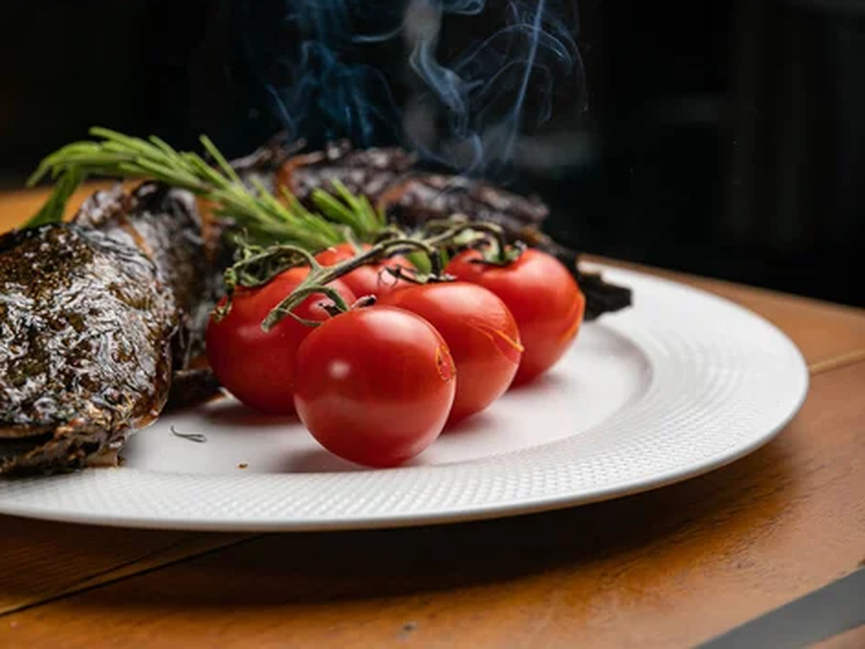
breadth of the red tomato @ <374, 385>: 4.0 centimetres
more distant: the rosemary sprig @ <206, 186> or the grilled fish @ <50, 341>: the rosemary sprig
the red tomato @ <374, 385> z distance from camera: 45.2 centimetres
